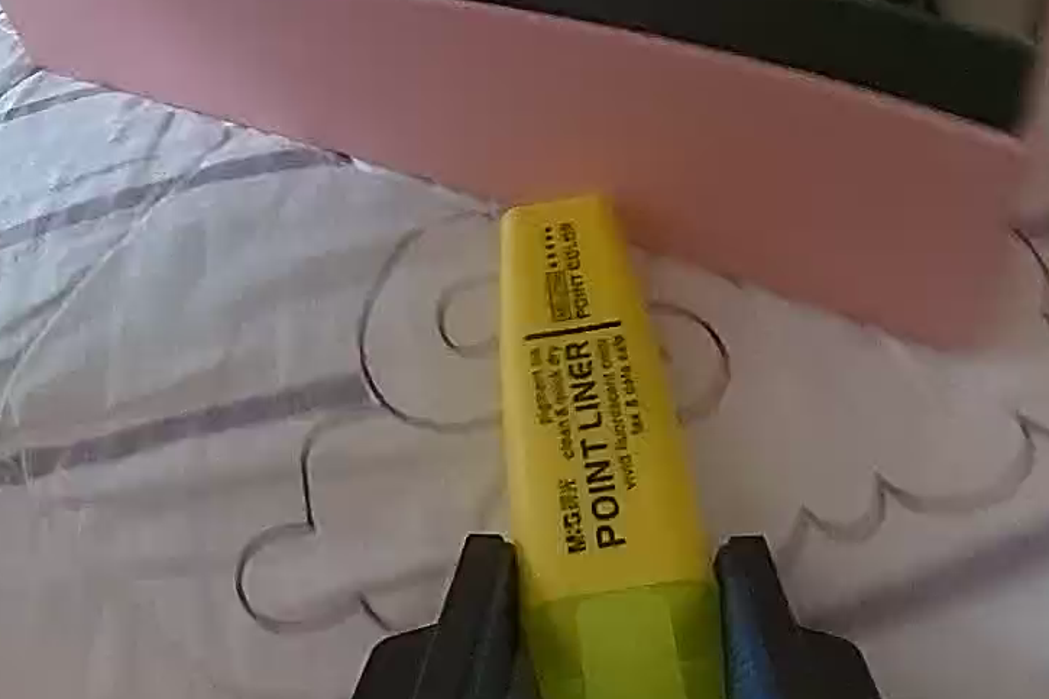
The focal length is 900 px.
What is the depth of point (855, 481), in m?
0.13
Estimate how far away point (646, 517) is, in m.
0.11
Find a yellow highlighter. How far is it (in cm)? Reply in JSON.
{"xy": [622, 627], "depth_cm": 10.3}
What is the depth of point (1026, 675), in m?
0.11
